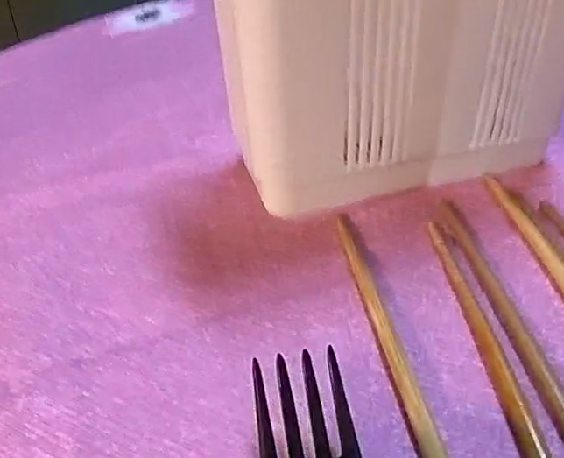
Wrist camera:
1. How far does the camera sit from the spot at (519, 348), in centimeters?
It's about 16 centimeters away.
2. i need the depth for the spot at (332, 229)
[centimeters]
20 centimeters from the camera.
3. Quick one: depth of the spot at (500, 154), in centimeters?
The spot at (500, 154) sits about 21 centimeters away.
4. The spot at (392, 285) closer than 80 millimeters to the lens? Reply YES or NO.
NO.
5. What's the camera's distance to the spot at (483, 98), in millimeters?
189 millimeters, roughly.
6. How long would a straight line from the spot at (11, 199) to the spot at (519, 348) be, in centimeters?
Straight line: 22 centimeters.
